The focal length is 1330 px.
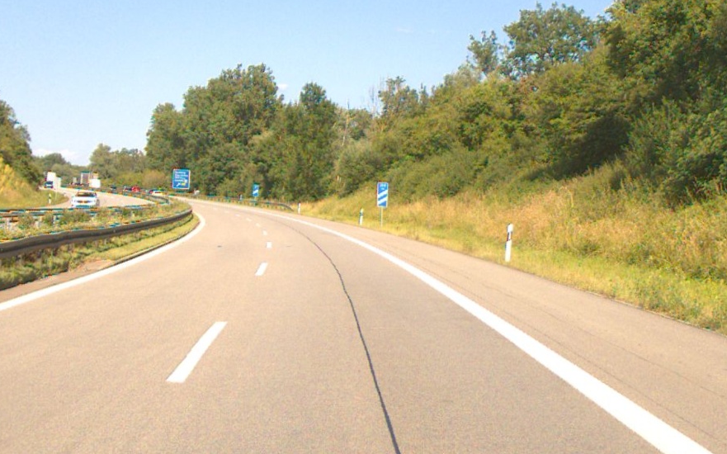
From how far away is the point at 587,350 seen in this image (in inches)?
563

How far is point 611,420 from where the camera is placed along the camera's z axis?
9632mm

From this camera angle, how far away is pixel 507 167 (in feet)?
243

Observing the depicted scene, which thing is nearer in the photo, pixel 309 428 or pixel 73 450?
pixel 73 450

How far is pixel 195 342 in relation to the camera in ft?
49.4

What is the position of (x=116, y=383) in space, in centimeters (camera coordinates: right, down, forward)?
(-215, 130, 1165)

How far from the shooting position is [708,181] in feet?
122

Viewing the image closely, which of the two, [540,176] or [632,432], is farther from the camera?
[540,176]

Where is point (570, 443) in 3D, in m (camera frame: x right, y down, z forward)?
(1.36, 1.35, 8.75)

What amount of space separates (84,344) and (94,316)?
3.84 m

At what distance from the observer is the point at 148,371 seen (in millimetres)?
12506

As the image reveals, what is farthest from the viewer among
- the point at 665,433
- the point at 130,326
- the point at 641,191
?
the point at 641,191

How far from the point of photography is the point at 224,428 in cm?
944

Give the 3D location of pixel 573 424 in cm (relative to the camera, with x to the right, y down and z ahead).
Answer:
(149, 134, 947)

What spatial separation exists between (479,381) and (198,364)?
2.98 meters

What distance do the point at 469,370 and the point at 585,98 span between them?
155 ft

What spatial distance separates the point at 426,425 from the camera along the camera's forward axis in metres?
9.37

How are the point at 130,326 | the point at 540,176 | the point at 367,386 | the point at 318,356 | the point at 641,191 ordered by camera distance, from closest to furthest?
the point at 367,386 < the point at 318,356 < the point at 130,326 < the point at 641,191 < the point at 540,176

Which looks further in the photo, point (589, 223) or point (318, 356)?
point (589, 223)

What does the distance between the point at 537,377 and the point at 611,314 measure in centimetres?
710

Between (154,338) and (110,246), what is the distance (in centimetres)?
2303

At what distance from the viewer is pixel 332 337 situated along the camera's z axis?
51.7ft

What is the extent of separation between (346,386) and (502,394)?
140 centimetres
